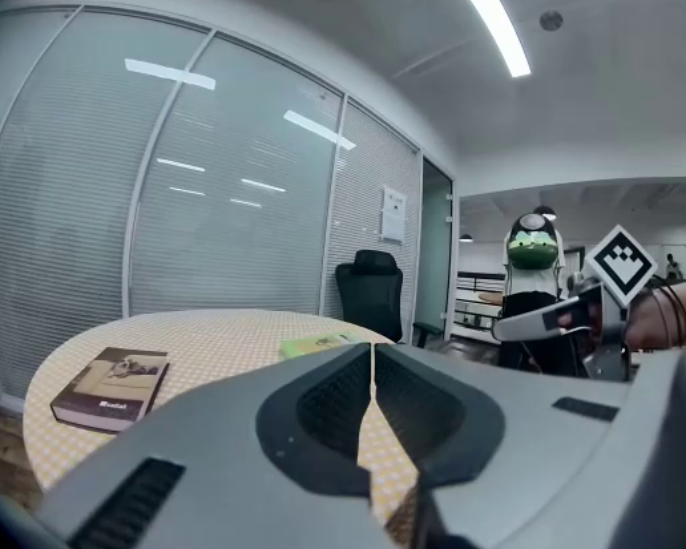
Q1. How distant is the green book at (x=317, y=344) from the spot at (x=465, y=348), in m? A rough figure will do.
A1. approx 2.4 metres

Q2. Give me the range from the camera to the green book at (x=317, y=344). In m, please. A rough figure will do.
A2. Somewhere near 0.6 metres.

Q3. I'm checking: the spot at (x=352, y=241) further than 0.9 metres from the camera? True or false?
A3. true

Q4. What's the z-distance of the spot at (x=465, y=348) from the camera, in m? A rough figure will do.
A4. Around 2.2 metres.

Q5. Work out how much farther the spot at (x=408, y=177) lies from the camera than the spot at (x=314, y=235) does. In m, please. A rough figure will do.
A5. The spot at (x=408, y=177) is farther by 0.5 metres.

